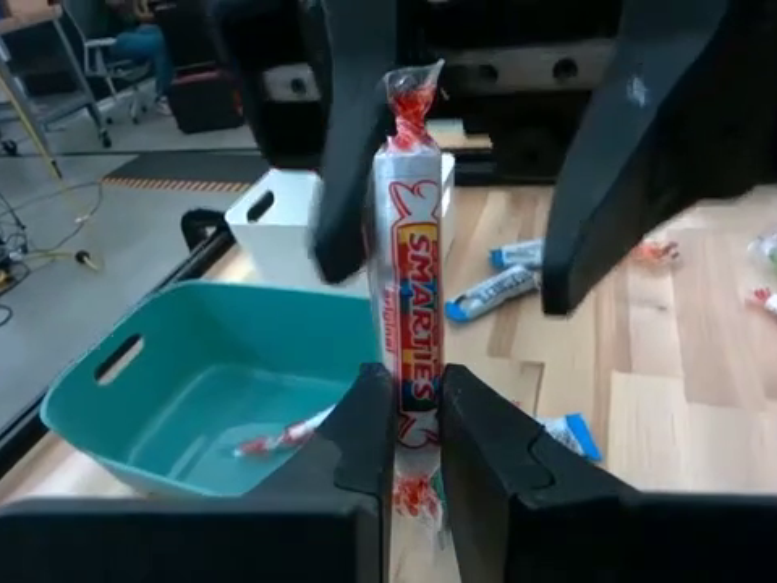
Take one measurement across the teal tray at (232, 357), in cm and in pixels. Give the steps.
True size ≈ 15.9 cm
Edge pixels: (116, 475), (300, 291)
Size in the image = √((300 - 116)² + (475 - 291)²) = 260 px
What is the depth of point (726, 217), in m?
0.472
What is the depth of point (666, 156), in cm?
9.7
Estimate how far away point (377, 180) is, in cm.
9.6
